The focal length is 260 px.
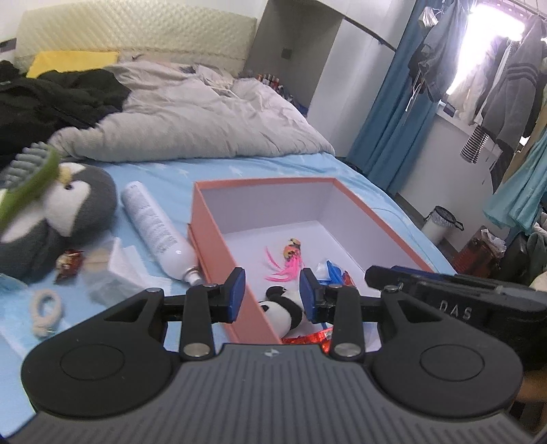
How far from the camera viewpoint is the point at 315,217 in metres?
0.585

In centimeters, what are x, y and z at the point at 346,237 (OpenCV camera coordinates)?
(15.6, 4.8, 52.7)

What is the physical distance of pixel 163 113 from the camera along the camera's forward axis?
1.963 ft

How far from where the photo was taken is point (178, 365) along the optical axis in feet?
0.177

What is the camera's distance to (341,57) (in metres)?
1.639

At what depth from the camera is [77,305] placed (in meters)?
0.267

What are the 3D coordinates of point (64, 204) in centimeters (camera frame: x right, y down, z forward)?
(-31.1, -1.6, 28.8)

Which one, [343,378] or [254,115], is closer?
[343,378]

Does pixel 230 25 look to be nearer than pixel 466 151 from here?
No

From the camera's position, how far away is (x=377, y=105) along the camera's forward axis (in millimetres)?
2104

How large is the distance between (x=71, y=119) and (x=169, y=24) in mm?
1383

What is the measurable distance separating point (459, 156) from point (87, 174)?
232.7 centimetres

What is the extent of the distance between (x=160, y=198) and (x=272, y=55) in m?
1.870

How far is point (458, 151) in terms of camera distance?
66.02 inches

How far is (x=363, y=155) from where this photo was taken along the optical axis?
7.794 feet

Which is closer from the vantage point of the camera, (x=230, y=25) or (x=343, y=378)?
(x=343, y=378)

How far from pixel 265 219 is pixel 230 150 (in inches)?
10.47

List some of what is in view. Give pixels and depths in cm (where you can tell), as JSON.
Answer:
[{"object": "penguin plush", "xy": [65, 208], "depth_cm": 28.9}, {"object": "pink feathers", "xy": [290, 257], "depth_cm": 45.6}, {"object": "orange box", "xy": [212, 219]}, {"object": "dark snack wrapper", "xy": [68, 261], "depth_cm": 28.6}, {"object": "white spray can", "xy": [154, 229], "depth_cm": 37.2}, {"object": "crinkled red foil", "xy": [309, 339]}]
